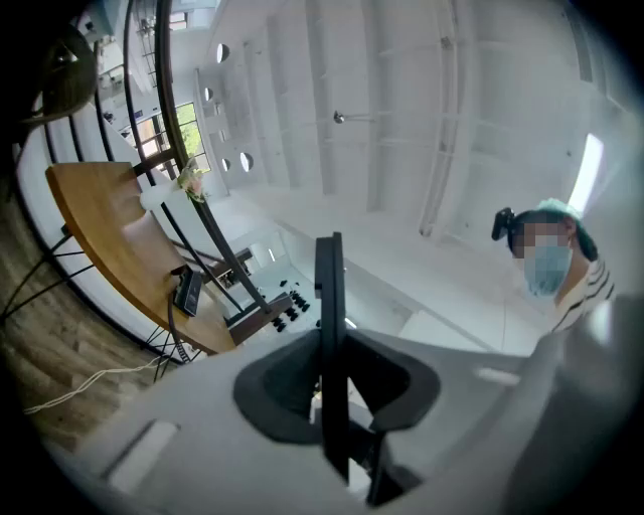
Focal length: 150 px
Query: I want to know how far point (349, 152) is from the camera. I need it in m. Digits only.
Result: 3.01
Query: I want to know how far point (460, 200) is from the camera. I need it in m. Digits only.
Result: 1.84
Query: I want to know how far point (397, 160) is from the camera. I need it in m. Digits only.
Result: 2.34
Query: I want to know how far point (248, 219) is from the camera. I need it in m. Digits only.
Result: 3.95
